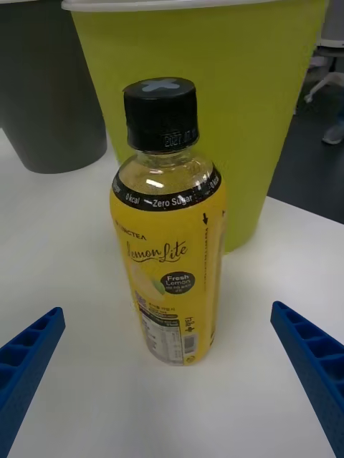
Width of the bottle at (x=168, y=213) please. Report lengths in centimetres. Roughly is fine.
6
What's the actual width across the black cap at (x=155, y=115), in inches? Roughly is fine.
1
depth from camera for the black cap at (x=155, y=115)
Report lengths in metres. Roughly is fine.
0.11
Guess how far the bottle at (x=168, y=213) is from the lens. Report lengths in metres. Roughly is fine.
0.12
